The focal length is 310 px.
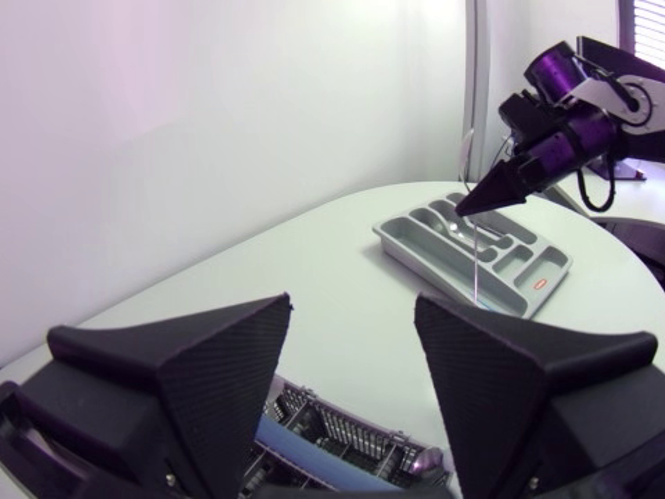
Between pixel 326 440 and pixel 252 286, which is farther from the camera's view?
pixel 252 286

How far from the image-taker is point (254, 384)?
80 mm

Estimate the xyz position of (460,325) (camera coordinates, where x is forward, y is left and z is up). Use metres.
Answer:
(0.073, -0.032, -0.019)

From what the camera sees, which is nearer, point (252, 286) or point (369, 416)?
point (369, 416)

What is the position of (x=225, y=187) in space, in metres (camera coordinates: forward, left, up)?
(0.679, 0.247, 0.137)

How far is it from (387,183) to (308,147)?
35.8cm

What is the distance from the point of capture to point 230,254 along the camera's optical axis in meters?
0.709

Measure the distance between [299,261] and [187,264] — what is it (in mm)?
274

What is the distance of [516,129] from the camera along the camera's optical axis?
258 mm

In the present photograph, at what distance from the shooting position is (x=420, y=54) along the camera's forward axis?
34.57 inches

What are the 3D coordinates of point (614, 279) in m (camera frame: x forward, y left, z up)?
(0.487, -0.621, -0.082)

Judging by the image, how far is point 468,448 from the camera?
0.212 feet

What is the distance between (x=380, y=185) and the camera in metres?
1.015

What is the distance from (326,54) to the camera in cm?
68.3

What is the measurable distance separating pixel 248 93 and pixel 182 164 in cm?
21.1

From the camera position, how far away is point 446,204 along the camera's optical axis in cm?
71.1

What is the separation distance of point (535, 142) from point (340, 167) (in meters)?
0.664

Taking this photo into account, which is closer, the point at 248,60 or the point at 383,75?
the point at 248,60

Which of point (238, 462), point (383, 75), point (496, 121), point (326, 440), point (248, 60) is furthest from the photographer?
point (496, 121)

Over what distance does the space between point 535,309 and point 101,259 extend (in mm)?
840

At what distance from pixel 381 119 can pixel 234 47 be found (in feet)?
1.670

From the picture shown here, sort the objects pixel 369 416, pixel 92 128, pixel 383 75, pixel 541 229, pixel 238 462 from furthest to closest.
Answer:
pixel 383 75 > pixel 541 229 > pixel 92 128 > pixel 369 416 > pixel 238 462

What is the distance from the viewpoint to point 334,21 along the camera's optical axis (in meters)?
0.647
